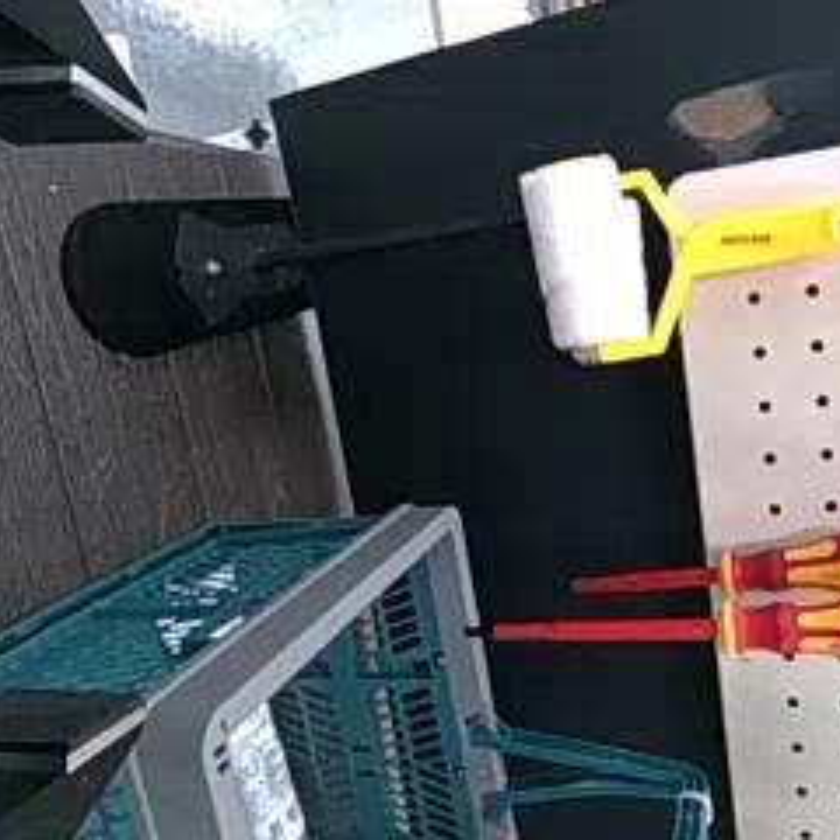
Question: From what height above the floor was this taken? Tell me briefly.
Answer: It's 30.8 centimeters up.

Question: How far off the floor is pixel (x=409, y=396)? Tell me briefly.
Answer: Its height is 7.0 centimeters.

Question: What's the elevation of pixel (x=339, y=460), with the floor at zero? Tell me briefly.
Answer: It's 0.0 centimeters up.

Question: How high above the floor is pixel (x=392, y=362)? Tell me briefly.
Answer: Its height is 6.1 centimeters.

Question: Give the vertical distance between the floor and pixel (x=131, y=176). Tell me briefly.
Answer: It's 0.0 centimeters up.

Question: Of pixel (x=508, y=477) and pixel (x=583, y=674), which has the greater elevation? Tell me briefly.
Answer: Pixel (x=583, y=674) is higher.

